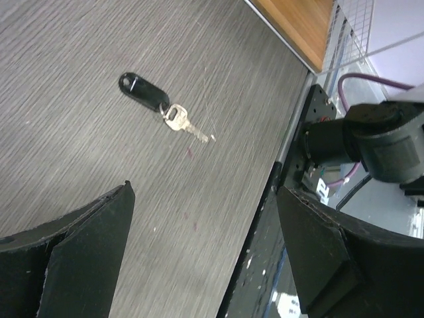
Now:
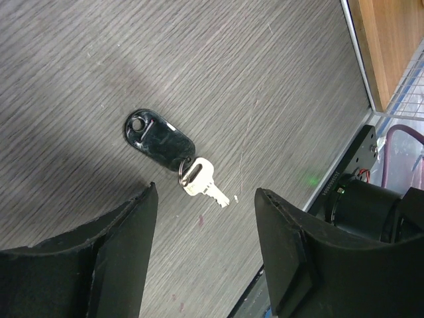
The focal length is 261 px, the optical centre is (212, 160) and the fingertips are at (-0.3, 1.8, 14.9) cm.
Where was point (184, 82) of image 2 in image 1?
[150, 57]
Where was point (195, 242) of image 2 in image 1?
[190, 169]
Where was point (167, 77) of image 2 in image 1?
[138, 54]
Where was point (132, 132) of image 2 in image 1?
[124, 86]
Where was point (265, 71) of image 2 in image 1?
[205, 49]
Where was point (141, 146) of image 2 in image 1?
[132, 95]
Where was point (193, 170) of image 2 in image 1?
[171, 112]
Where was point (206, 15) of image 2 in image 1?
[153, 19]
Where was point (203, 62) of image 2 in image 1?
[158, 45]
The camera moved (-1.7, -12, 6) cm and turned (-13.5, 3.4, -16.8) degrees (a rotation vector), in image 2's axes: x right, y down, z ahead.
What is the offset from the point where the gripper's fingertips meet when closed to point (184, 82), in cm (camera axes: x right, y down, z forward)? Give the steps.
In image 1: (150, 57)
Lens distortion: small
Corrected for the turn = (150, 57) rotated by (13.5, -3.4, 16.8) degrees = (171, -44)
Disparity in y = -44 - 82 = -126 px
Pixels from centre = -44 - 160 = -204 px
Depth = (focal length * move down - pixels from centre * move ahead) / disparity = (261 * (-12) - (-204) * 6) / (-126) = (-3132 - (-1224)) / (-126) = -1908 / (-126) = 15.1 cm
Right of the camera = (x - centre x) * depth / focal length = (184 - 212) * 15.1 / 261 = -1.6 cm
Down from the camera = (y - centre y) * depth / focal length = (82 - 160) * 15.1 / 261 = -4.5 cm
Offset = (right, down, depth) - fingertips = (-1.6, -4.5, 15.1) - (-0.3, 1.8, 14.9) = (-1.3, -6.3, 0.2) cm
Is that point where the fingertips would close? no
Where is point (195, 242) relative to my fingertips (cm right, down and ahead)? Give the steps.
In image 1: (190, 169)
Lens distortion: small
Corrected for the turn = (190, 169) rotated by (13.5, -3.4, 16.8) degrees = (181, 98)
Disparity in y = 98 - 242 = -144 px
Pixels from centre = 98 - 160 = -62 px
Depth = (focal length * move down - pixels from centre * move ahead) / disparity = (261 * (-12) - (-62) * 6) / (-144) = (-3132 - (-372)) / (-144) = -2760 / (-144) = 19.2 cm
Right of the camera = (x - centre x) * depth / focal length = (195 - 212) * 19.2 / 261 = -1.3 cm
Down from the camera = (y - centre y) * depth / focal length = (242 - 160) * 19.2 / 261 = 6.0 cm
Offset = (right, down, depth) - fingertips = (-1.3, 6.0, 19.2) - (-0.3, 1.8, 14.9) = (-1.0, 4.2, 4.3) cm
Is that point where the fingertips would close? no
